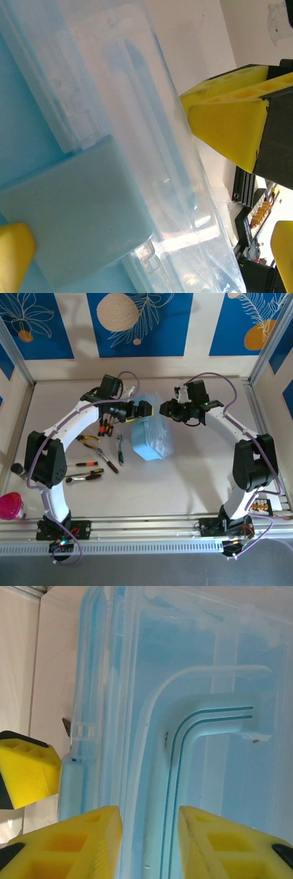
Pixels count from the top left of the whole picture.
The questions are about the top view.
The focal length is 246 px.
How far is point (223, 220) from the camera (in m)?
0.482
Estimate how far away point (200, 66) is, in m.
0.452
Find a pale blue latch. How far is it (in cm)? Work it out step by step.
Position in the image: (82, 212)
Endpoints: (52, 165), (102, 267)
Size in the image = sqrt((102 - 52)^2 + (267 - 165)^2) = 114 px
True size: about 4.7 cm
Depth = focal length * true size / size in the image = 246 * 4.7 / 114 = 10.1 cm
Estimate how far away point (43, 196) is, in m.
0.094
